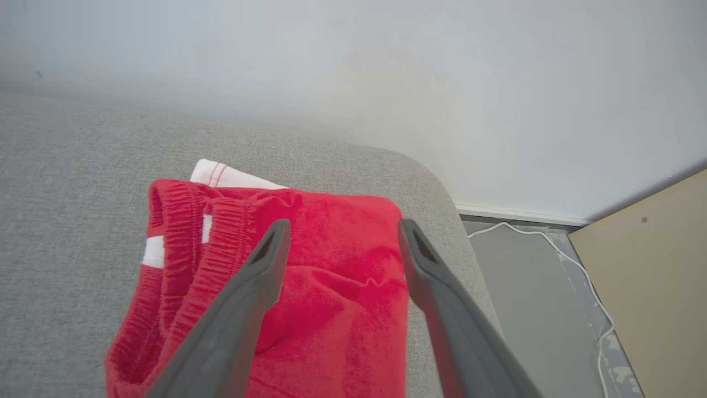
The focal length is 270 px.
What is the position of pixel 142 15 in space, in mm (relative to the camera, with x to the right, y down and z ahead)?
(-219, -190, 270)

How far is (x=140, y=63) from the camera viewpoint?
0.320 metres

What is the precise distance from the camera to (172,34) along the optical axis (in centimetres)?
29.3

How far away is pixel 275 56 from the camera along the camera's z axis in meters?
0.337

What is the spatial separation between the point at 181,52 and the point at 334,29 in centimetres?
18.4

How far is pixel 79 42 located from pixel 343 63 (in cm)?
30.3

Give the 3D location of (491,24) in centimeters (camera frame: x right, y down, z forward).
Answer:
(18.0, -22.6, 34.5)

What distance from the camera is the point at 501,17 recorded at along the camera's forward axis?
340 millimetres

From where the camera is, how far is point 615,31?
1.201ft

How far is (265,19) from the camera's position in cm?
29.6

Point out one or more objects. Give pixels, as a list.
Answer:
- white cable [551, 243]
- tan board [652, 266]

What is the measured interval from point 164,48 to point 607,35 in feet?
1.952

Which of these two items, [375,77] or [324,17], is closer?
[324,17]

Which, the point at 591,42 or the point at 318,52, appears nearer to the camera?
the point at 318,52

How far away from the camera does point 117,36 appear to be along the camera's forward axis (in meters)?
0.284

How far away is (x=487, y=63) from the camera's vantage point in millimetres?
387

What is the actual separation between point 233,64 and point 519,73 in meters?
0.410
